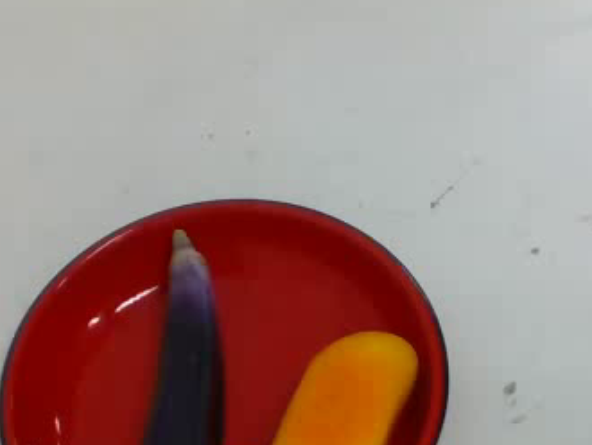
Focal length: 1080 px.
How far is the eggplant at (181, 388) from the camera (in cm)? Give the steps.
Actual size ≈ 3.3 cm
Edge pixels: (159, 385), (221, 394)
Size in the image = √((221 − 159)² + (394 − 385)²) = 63 px
Depth = focal length × actual size / size in the image = 1080 × 3.3 / 63 = 56.6 cm
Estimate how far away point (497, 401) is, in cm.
58.7
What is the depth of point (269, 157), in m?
0.693
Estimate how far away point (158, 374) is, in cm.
58.2
